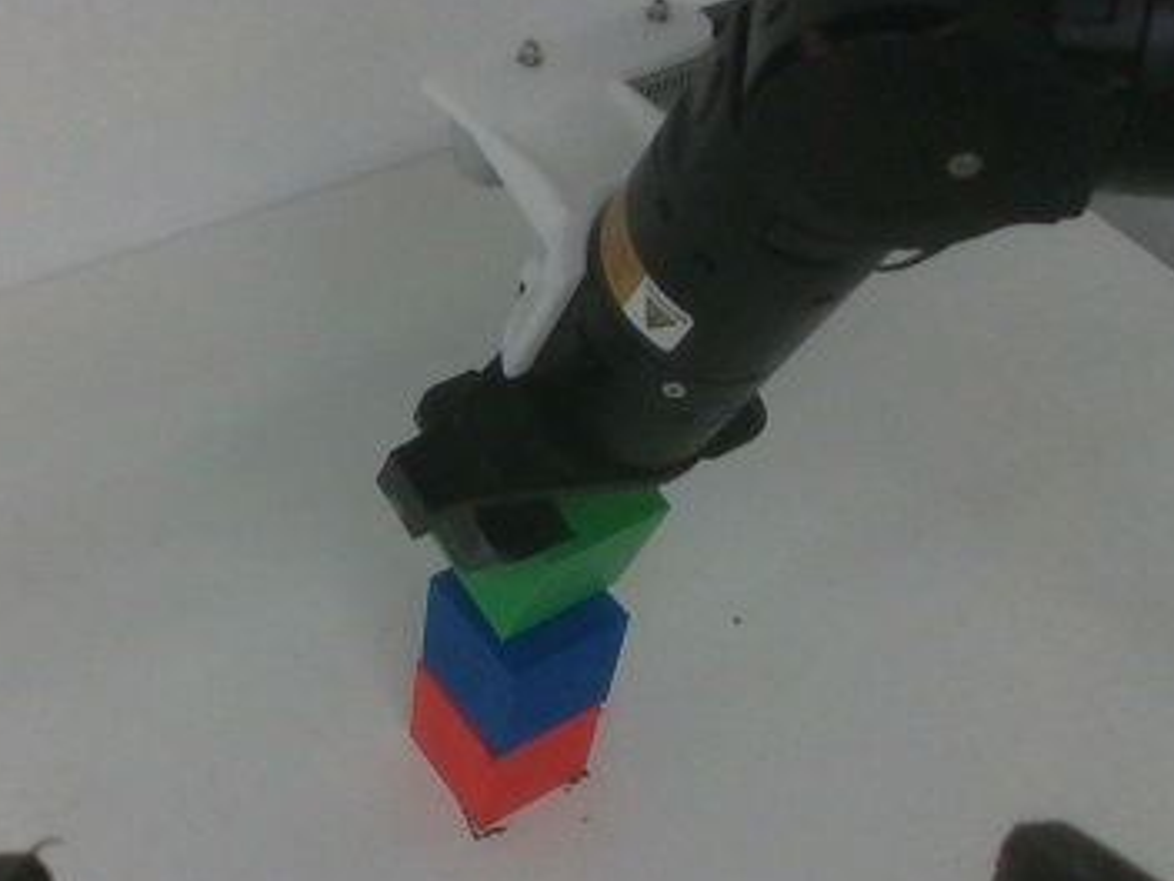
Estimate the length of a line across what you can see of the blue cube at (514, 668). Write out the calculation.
Real span ≈ 6.6 cm
Edges: (423, 657), (609, 681)
Span in the image = √((609 - 423)² + (681 - 657)²) = 188 px
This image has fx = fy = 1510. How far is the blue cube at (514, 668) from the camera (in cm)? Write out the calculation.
Depth = focal length × real span / span in the image = 1510 × 6.6 / 188 = 53.0 cm
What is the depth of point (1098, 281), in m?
0.808
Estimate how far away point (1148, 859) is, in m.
0.588
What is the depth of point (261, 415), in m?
0.703
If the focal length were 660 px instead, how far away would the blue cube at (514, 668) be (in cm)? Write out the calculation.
Depth = focal length × real span / span in the image = 660 × 6.6 / 188 = 23.2 cm
